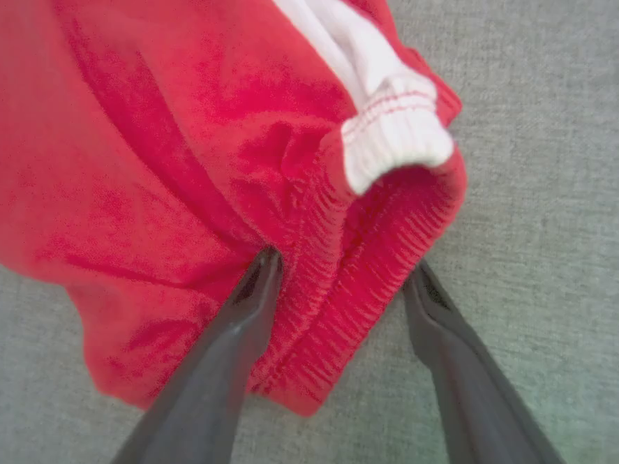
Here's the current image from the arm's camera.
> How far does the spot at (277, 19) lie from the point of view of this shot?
10.3 centimeters
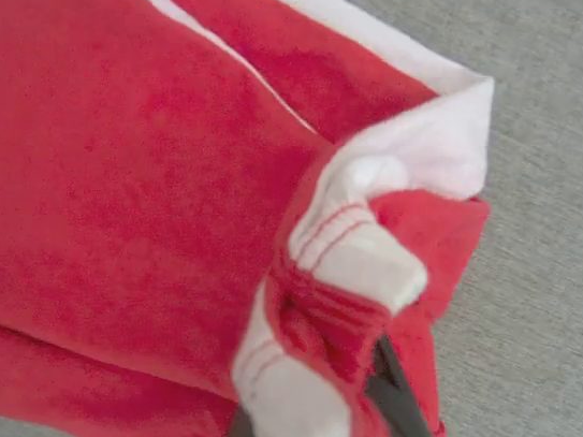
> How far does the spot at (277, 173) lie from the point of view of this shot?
16.2 centimeters
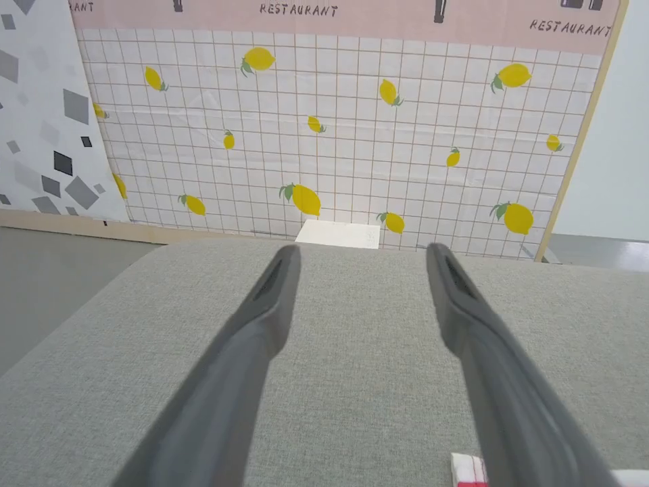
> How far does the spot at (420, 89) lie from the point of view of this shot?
74.8 centimeters
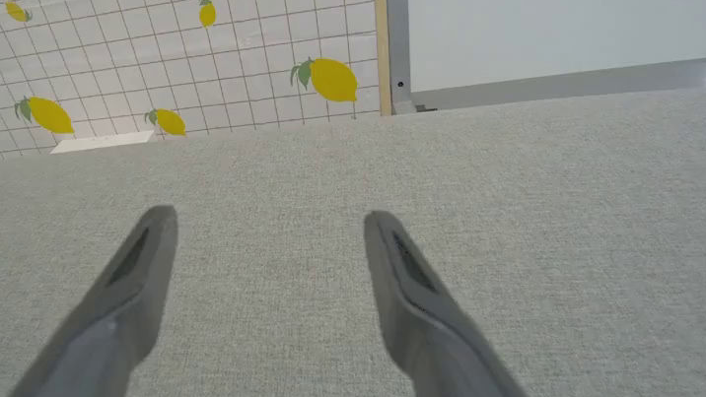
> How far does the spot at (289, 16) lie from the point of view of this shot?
82.5 centimeters
